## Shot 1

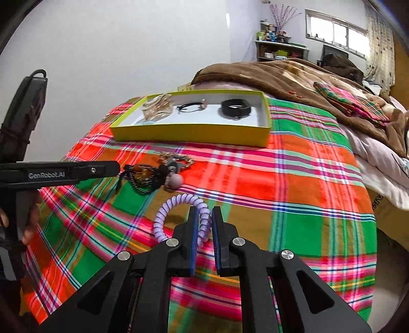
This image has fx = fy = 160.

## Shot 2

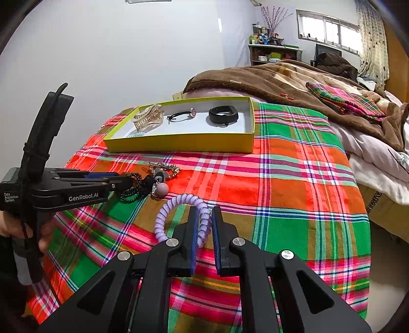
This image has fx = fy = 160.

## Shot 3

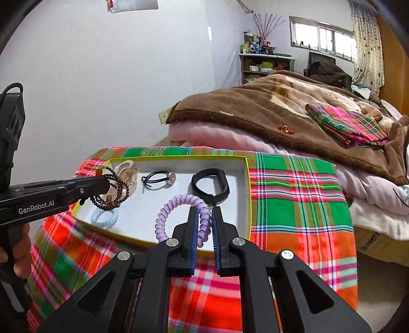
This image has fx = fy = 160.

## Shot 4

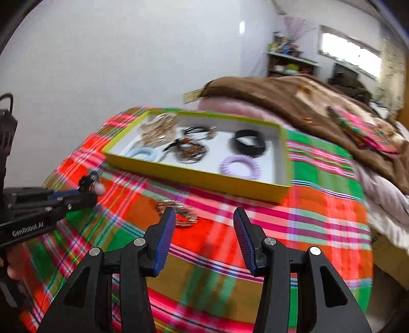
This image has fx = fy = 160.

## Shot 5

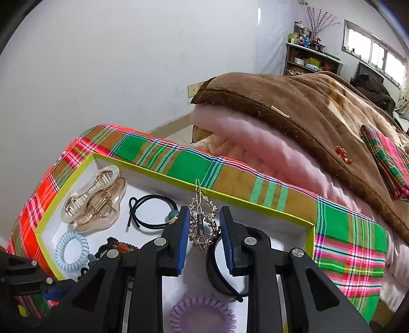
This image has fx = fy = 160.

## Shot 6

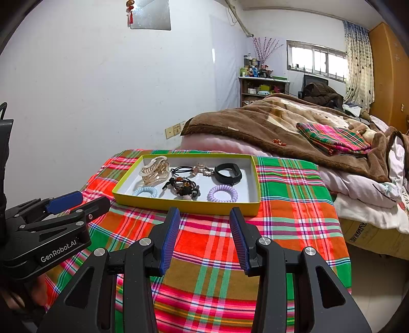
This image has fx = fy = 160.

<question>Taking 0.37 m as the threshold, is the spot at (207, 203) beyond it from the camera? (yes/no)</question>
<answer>no</answer>
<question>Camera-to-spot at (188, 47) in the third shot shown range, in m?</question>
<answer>1.051 m, roughly.</answer>
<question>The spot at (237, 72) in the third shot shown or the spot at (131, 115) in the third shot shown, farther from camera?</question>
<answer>The spot at (237, 72) in the third shot shown is the farther one.</answer>
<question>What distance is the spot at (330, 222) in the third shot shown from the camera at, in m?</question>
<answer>Depth: 0.160 m.</answer>
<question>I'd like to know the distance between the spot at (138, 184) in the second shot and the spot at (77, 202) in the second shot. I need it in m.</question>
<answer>Approximately 0.097 m.</answer>
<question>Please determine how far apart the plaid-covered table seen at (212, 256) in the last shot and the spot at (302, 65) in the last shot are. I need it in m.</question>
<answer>About 2.782 m, straight-line.</answer>
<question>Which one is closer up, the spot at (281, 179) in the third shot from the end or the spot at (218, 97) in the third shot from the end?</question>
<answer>Pretty sure it's the spot at (281, 179) in the third shot from the end.</answer>
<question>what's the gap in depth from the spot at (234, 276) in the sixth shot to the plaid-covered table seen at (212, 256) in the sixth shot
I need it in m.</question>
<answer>It's 0.028 m farther away.</answer>
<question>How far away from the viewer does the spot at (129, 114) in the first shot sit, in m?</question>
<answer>Somewhere near 0.300 m.</answer>
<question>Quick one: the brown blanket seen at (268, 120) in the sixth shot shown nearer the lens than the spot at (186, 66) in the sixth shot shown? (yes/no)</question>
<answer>yes</answer>
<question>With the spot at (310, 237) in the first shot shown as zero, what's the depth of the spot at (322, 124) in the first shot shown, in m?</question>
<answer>Close to 0.126 m.</answer>
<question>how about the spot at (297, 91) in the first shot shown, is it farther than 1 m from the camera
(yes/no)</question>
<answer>no</answer>
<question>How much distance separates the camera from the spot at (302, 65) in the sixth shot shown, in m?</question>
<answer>Approximately 1.663 m.</answer>
